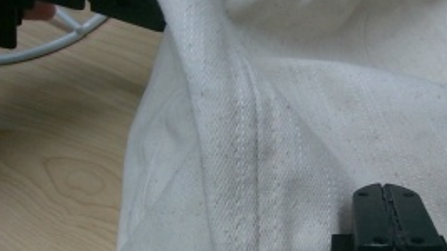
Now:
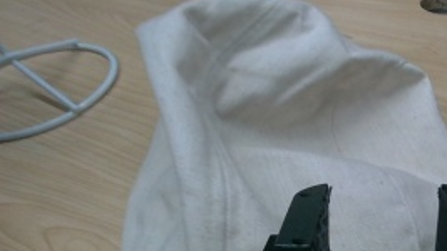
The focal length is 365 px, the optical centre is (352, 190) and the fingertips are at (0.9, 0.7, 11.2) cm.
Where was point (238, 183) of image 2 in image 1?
[268, 87]
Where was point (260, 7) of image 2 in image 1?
out of view
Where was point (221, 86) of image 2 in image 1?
out of view
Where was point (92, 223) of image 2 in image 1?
[96, 153]
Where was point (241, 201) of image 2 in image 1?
[275, 111]
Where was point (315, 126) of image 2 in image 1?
[345, 40]
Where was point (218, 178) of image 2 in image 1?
[243, 77]
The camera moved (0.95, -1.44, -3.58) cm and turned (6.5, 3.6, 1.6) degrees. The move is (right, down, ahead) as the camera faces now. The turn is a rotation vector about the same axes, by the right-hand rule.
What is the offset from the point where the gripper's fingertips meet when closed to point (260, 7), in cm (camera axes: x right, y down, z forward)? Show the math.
In image 1: out of view, so can't triangulate
Depth by eye ≈ 19.0 cm
Right of the camera = (x - centre x) · depth / focal length = (260 - 352) · 19.0 / 365 = -4.8 cm
Down from the camera = (y - centre y) · depth / focal length = (7 - 190) · 19.0 / 365 = -9.5 cm
Offset = (right, down, depth) - fingertips = (-4.8, -9.5, 19.0) - (0.9, 0.7, 11.2) = (-5.7, -10.2, 7.8) cm
Between the fingers? no
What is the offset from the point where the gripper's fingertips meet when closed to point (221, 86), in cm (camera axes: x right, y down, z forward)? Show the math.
In image 1: out of view, so can't triangulate
Depth by eye ≈ 18.3 cm
Right of the camera = (x - centre x) · depth / focal length = (221 - 352) · 18.3 / 365 = -6.6 cm
Down from the camera = (y - centre y) · depth / focal length = (86 - 190) · 18.3 / 365 = -5.2 cm
Offset = (right, down, depth) - fingertips = (-6.6, -5.2, 18.3) - (0.9, 0.7, 11.2) = (-7.5, -5.9, 7.1) cm
Between the fingers? no
